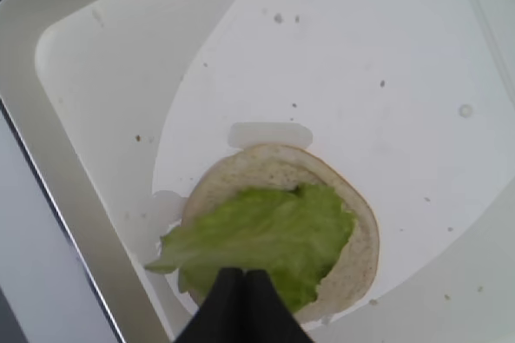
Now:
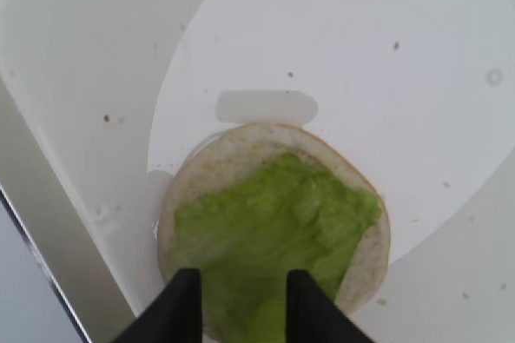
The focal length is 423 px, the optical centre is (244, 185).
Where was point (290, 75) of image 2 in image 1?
[294, 105]
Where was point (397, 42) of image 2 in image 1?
[383, 79]
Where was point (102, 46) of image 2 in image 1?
[137, 79]
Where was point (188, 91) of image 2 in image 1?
[208, 117]
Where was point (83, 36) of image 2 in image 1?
[122, 70]
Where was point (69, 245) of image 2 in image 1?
[102, 246]
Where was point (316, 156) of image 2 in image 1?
[315, 172]
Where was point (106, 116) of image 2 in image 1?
[137, 137]
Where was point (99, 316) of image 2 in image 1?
[125, 309]
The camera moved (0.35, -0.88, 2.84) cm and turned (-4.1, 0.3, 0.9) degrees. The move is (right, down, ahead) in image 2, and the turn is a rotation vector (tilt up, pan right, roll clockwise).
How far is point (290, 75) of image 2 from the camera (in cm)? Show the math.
In image 1: (294, 105)
Lens distortion: small
Corrected for the turn = (294, 105) rotated by (4.1, -0.3, -0.9) degrees = (291, 72)
Shift in y = 72 - 75 = -3 px, too small to triangulate
Depth ≈ 16.4 cm
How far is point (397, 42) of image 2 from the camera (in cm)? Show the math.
In image 1: (383, 79)
Lens distortion: small
Corrected for the turn = (383, 79) rotated by (4.1, -0.3, -0.9) degrees = (381, 44)
Shift in x = 381 - 397 = -16 px
Pixels from centre = 381 - 244 = 137 px
Depth = (focal length × move right - pixels from centre × move ahead) / shift = (423 × 0.35 - 137 × 2.84) / (-16) = (148.05 - 389.08) / (-16) = -241.03 / (-16) = 15.1 cm
